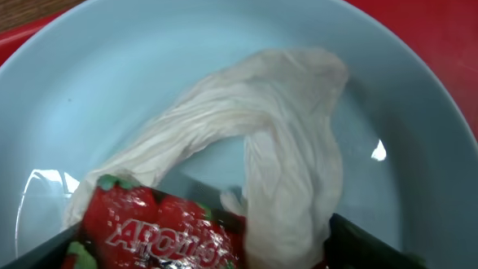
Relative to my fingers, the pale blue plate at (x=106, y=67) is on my left.
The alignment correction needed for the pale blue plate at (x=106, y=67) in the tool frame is 4 cm to the left and 5 cm up.
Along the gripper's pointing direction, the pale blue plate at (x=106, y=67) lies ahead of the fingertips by 3 cm.
